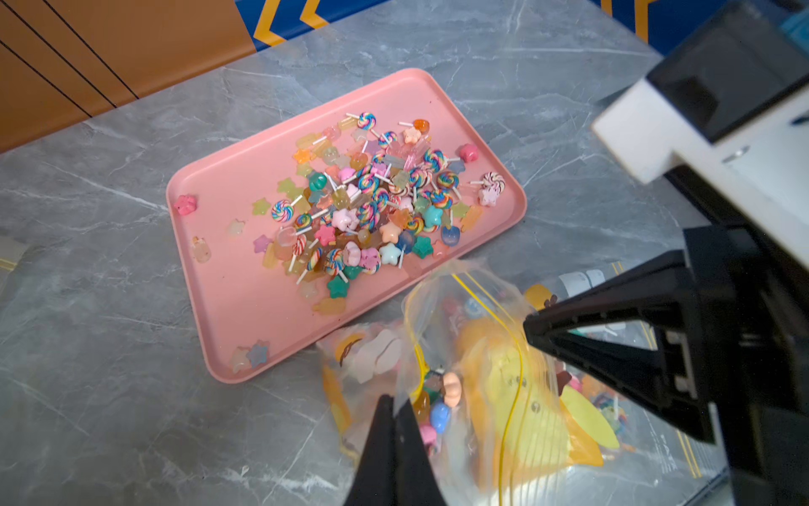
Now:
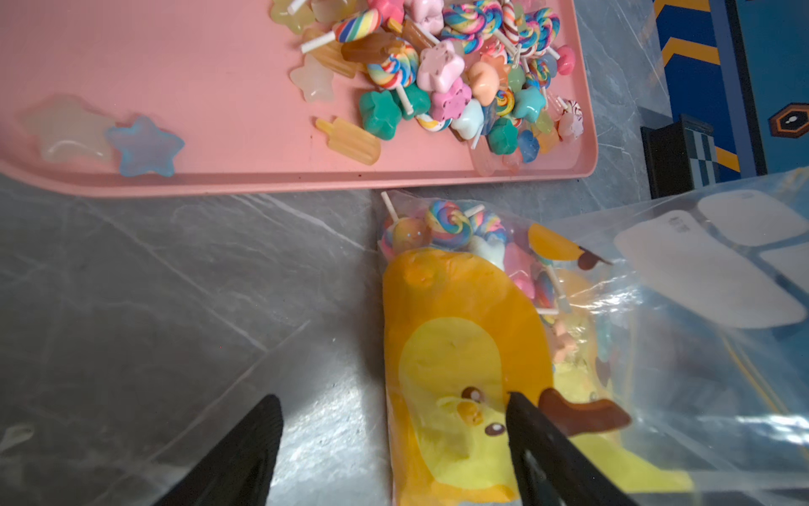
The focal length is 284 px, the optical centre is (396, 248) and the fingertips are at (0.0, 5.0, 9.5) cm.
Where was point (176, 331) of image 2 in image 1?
[281, 421]
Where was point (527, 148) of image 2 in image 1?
[447, 238]
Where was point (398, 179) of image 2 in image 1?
[359, 311]
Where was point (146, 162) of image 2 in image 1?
[258, 358]
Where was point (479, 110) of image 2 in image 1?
[393, 247]
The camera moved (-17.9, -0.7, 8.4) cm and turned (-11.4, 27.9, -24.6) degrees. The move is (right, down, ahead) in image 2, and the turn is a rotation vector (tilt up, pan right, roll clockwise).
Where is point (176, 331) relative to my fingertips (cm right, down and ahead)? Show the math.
Same point in image 1: (281, 421)
Lens distortion: small
With the camera's turn undone = (281, 421) rotated by (11.4, -27.9, 24.6) degrees = (0, 294)
Shift in x = 0 - 176 = -176 px
Pixels from centre = 0 - 396 = -396 px
Depth = (focal length * move right - pixels from centre * move ahead) / shift = (284 * (-17.9) - (-396) * 8.4) / (-176) = (-5083.6 - (-3326.4)) / (-176) = -1757.2 / (-176) = 10.0 cm
Right of the camera ~ -7.7 cm
Down from the camera ~ 2.7 cm
Offset = (right, down, depth) - fingertips = (-7.7, 2.7, 10.0) - (0.0, 5.0, 9.5) = (-7.7, -2.3, 0.5) cm
Would closing now pinch that exact spot? no
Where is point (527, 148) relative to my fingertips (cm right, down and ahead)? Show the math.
Same point in image 1: (447, 238)
Lens distortion: small
With the camera's turn undone = (447, 238) rotated by (11.4, -27.9, 24.6) degrees = (321, 173)
Shift in x = 321 - 527 = -206 px
Pixels from centre = 321 - 396 = -75 px
Depth = (focal length * move right - pixels from centre * move ahead) / shift = (284 * (-17.9) - (-75) * 8.4) / (-206) = (-5083.6 - (-630)) / (-206) = -4453.6 / (-206) = 21.6 cm
Right of the camera ~ 10.1 cm
Down from the camera ~ -7.2 cm
Offset = (right, down, depth) - fingertips = (10.1, -7.2, 21.6) - (0.0, 5.0, 9.5) = (10.1, -12.2, 12.1) cm
Would closing now pinch that exact spot? no
